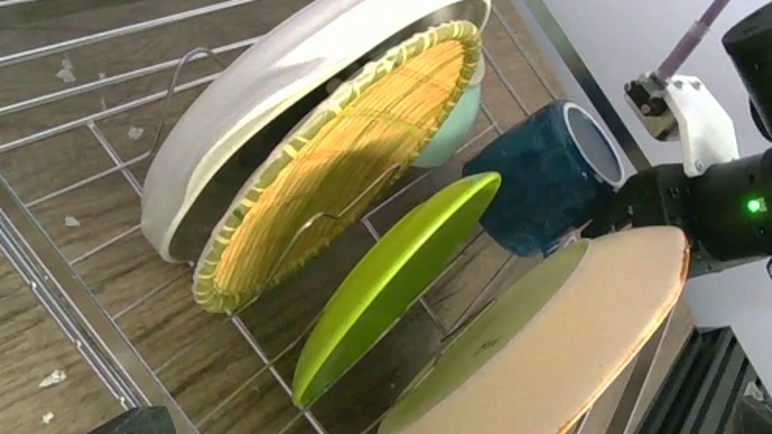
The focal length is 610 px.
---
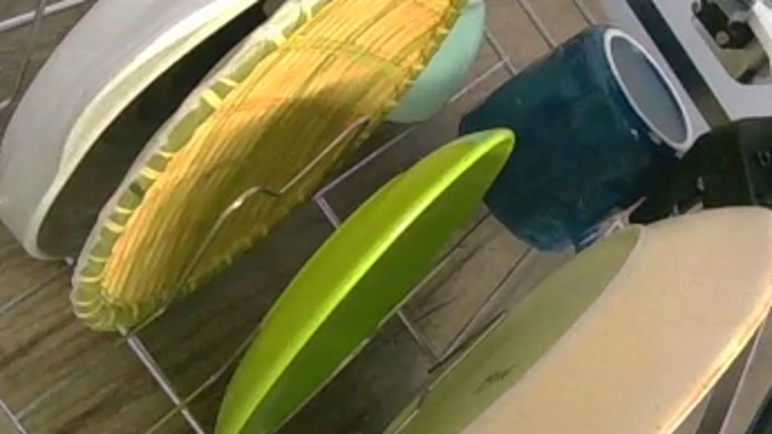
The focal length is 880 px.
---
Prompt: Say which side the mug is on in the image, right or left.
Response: right

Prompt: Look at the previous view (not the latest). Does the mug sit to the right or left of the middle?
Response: right

